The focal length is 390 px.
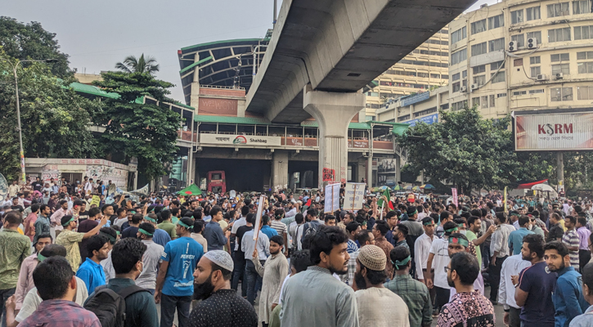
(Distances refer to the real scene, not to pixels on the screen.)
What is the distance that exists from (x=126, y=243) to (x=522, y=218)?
19.7 ft

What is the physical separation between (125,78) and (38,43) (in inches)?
653

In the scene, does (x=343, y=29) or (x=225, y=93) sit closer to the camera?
(x=343, y=29)

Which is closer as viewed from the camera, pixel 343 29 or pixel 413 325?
pixel 413 325

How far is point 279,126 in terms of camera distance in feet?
129

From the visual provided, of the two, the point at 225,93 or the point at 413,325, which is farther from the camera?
the point at 225,93

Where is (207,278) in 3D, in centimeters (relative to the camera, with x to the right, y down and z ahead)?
(-60, 77, 264)

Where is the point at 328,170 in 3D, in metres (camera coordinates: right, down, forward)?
(1.84, 0.40, 22.58)

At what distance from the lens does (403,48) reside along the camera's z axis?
15.1 meters

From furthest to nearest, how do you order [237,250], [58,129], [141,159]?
[141,159]
[58,129]
[237,250]

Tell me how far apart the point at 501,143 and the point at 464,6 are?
25255 mm

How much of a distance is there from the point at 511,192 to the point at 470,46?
17758 millimetres

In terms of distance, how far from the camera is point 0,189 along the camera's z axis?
11305 mm

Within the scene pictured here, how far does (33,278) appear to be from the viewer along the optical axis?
91.4 inches

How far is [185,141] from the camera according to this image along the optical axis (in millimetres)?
35875

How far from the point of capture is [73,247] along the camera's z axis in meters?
5.44

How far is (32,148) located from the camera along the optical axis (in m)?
24.1

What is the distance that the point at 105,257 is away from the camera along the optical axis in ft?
12.6

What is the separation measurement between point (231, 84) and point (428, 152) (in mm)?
27491

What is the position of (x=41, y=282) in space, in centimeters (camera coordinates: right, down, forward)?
(-152, 71, 234)

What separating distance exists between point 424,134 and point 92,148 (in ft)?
85.0

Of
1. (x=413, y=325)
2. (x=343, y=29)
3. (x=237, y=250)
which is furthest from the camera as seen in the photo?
(x=343, y=29)

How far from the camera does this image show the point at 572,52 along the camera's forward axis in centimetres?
3794
